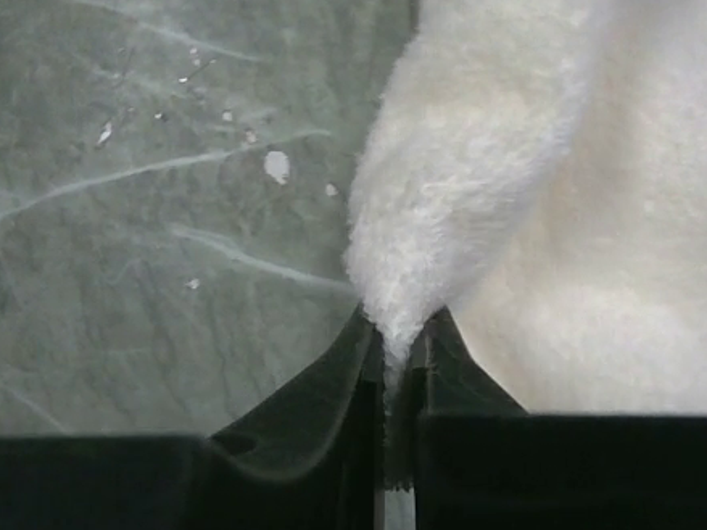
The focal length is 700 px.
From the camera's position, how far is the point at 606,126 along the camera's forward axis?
0.159 metres

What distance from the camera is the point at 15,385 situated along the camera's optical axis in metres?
0.199

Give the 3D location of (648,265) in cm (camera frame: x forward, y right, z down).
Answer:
(16.0, 7.0, 0.0)

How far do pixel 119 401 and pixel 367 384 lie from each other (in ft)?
0.391

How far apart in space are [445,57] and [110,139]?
0.329ft

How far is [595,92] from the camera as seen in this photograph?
0.524 feet

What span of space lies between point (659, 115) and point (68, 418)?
17.0cm

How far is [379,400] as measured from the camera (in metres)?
0.092

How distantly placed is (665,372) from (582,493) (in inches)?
5.65

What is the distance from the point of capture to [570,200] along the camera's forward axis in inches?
6.39

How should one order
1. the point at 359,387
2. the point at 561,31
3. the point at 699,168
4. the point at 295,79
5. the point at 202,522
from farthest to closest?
1. the point at 295,79
2. the point at 699,168
3. the point at 561,31
4. the point at 359,387
5. the point at 202,522

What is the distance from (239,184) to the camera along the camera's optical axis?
0.188 m

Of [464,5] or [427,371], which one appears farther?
[464,5]

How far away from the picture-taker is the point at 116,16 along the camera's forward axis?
0.622 feet

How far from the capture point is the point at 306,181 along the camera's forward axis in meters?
0.185

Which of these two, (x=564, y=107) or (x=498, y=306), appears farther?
(x=498, y=306)

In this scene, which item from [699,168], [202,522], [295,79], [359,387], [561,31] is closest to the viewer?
[202,522]

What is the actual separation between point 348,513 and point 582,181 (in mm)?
120

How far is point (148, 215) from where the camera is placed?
0.628ft

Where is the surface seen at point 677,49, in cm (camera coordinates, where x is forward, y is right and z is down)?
(15.7, 7.8, -5.2)

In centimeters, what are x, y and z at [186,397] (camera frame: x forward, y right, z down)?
(19.3, -4.3, 3.5)

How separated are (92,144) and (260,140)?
45 millimetres

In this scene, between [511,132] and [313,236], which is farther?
[313,236]
